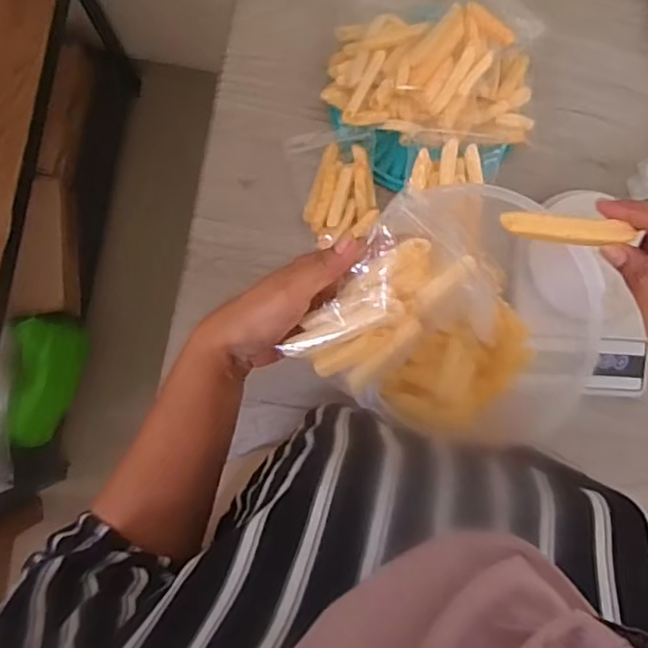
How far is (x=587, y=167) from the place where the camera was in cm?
69.5

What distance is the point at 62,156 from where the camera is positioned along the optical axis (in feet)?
3.93

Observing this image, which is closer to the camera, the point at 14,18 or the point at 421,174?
the point at 421,174

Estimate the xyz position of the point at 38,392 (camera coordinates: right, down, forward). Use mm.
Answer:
(-522, 126, 1164)

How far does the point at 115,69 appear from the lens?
1.29 m

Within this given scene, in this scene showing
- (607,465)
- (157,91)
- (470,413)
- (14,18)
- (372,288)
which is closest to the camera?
(372,288)

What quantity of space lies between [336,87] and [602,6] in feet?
1.10

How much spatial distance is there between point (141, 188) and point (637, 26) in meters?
1.02

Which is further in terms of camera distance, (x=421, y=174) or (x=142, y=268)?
(x=142, y=268)

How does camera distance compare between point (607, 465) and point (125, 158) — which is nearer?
point (607, 465)

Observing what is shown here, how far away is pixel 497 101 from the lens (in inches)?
26.33

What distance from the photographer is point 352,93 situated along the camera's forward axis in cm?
65.5

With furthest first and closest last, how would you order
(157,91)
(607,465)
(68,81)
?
(157,91) > (68,81) > (607,465)

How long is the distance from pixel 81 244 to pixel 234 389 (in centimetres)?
101.3

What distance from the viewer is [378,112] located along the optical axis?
645 mm

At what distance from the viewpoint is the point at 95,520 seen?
0.43m

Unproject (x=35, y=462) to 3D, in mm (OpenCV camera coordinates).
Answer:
(-570, 274, 1254)

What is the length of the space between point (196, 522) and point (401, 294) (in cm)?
22.0

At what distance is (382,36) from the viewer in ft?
2.09

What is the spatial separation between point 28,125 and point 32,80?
0.07m

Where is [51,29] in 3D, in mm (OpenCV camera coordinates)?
(-410, -443, 957)

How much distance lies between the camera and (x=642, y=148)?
2.293 ft

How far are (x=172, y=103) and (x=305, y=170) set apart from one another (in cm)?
83.2
